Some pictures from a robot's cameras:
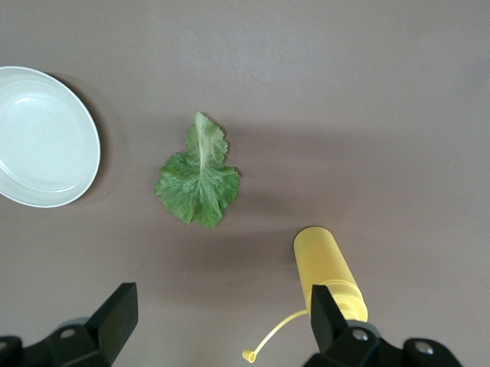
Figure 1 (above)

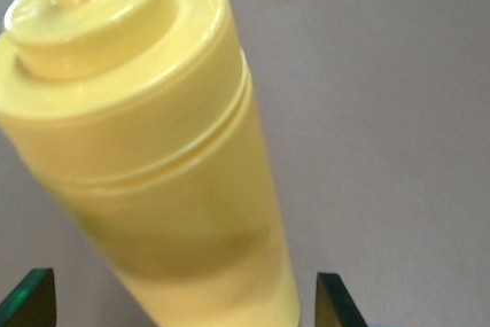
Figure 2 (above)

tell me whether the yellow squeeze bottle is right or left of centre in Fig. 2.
left

